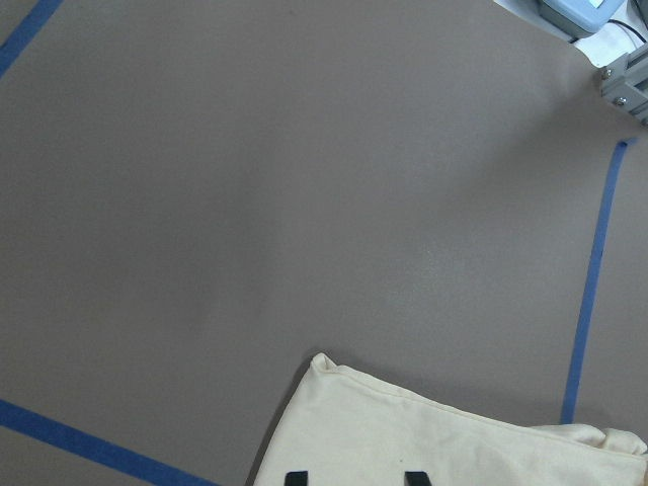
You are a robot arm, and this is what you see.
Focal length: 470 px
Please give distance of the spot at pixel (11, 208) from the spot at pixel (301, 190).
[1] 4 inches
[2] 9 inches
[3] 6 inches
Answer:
3
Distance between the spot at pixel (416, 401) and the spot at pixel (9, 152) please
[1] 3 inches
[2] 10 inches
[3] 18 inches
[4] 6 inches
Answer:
2
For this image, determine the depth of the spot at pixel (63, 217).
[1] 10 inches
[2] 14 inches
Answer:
1
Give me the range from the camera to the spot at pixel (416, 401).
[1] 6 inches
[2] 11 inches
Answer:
2
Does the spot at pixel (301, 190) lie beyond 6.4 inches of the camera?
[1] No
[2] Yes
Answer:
2
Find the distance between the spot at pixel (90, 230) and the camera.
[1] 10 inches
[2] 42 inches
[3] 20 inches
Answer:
1
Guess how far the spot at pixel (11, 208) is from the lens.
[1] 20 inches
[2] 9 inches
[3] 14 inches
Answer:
2
